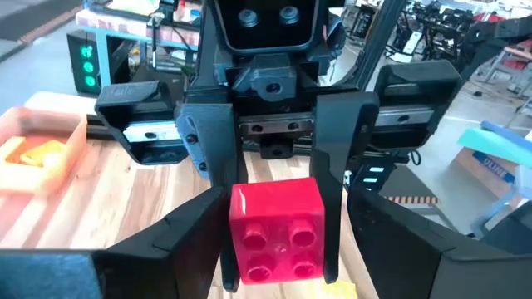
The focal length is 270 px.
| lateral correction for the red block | Left by 7 mm. |
